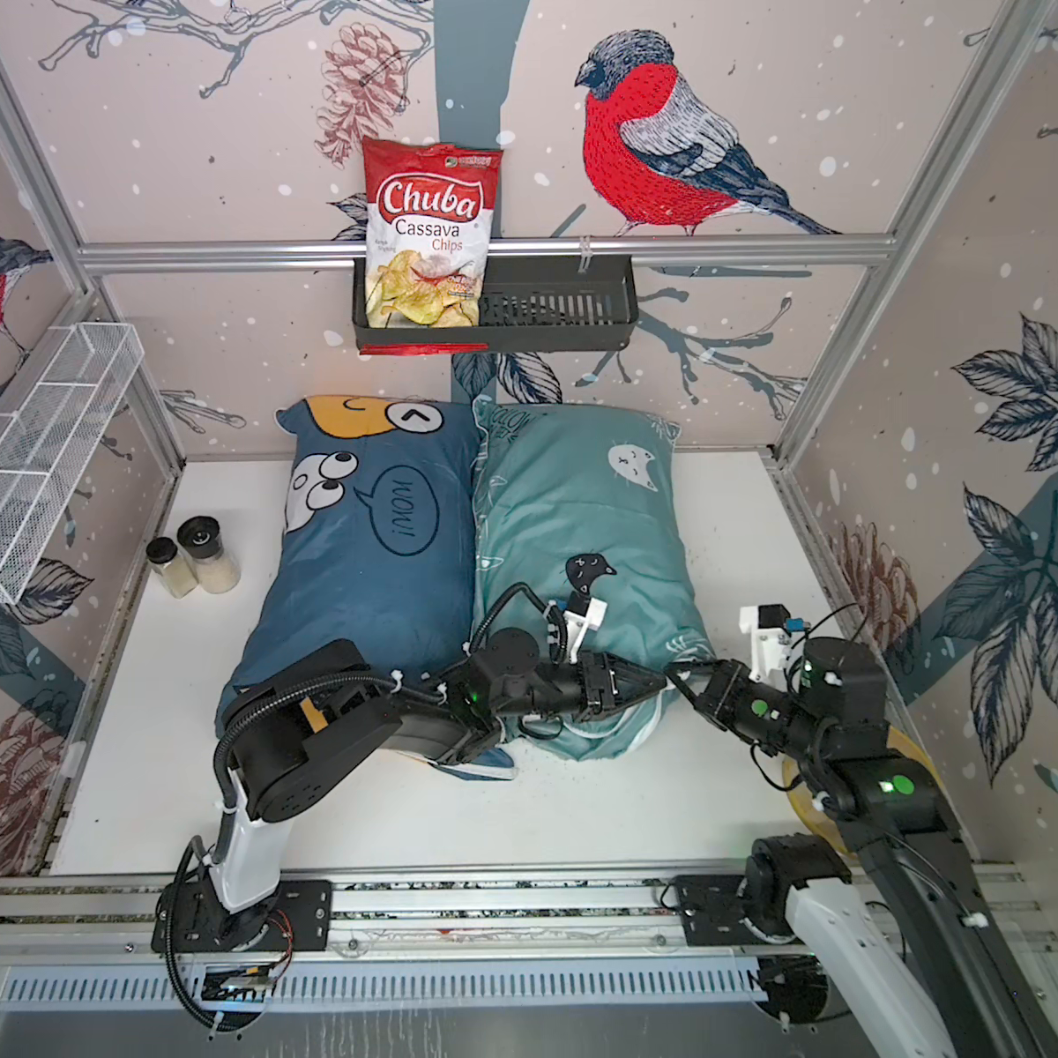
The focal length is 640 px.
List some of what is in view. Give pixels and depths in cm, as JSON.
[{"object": "red Chuba chips bag", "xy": [428, 208], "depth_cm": 84.2}, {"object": "aluminium frame crossbar", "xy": [95, 252], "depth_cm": 94.9}, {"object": "large black-lid spice jar", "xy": [198, 537], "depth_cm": 97.1}, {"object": "small black-lid spice jar", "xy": [162, 550], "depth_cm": 97.8}, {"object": "black wire shelf basket", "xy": [419, 289], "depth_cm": 89.0}]
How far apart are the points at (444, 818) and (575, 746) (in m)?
0.19
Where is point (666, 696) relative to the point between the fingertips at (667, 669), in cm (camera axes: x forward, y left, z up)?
0.4, 0.1, -3.4
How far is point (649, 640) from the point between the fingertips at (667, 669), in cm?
9.1
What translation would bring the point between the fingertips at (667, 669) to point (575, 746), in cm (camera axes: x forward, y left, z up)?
7.7, 9.4, -12.0
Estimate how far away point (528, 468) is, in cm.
99.5
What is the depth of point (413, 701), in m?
0.58
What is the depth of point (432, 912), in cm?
75.6
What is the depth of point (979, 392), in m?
0.80
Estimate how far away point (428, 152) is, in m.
0.84
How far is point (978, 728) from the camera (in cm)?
82.7
